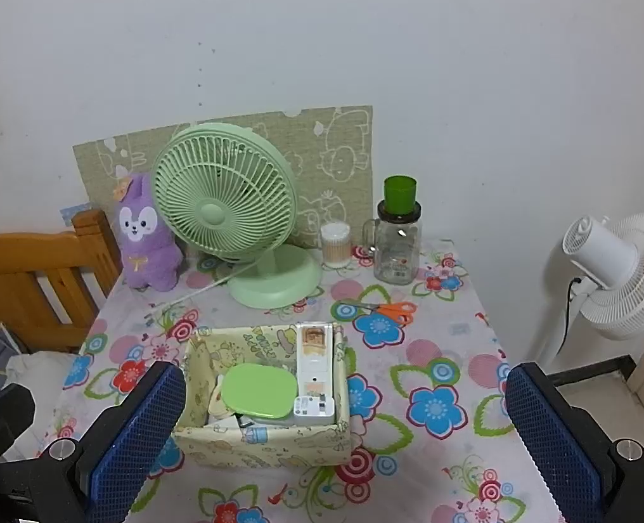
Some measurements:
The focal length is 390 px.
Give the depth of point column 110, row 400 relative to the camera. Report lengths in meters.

0.509 meters.

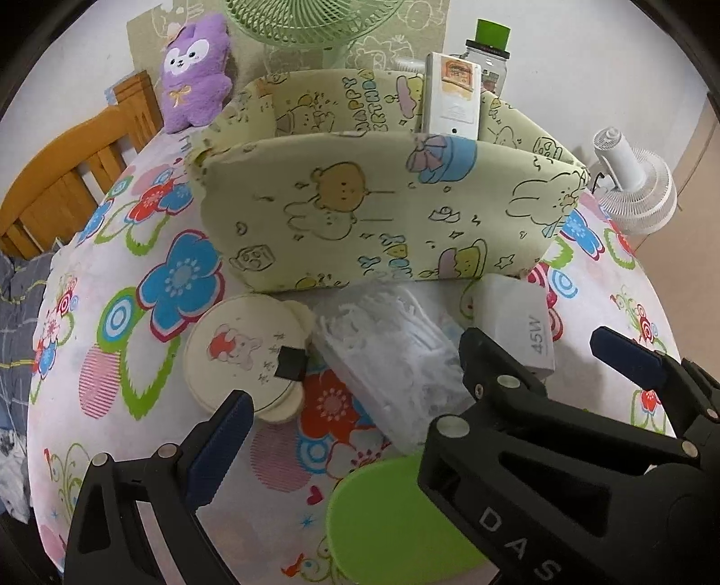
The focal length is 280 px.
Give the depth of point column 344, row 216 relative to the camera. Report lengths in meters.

0.110 meters.

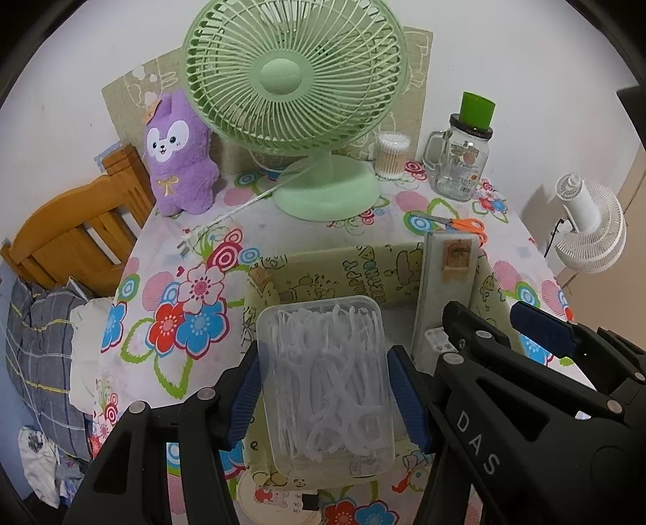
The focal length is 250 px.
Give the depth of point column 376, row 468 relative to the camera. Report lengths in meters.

0.087 meters.

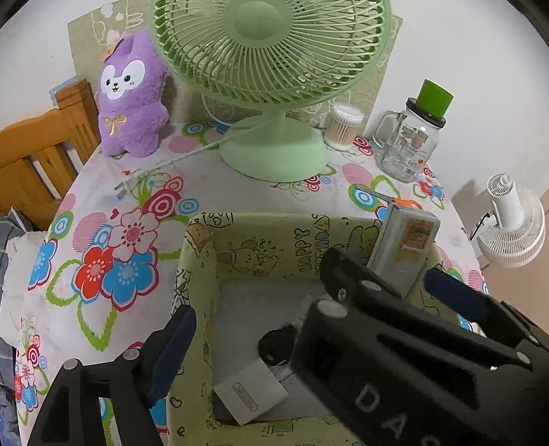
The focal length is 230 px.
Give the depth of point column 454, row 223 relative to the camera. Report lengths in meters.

0.329 meters.

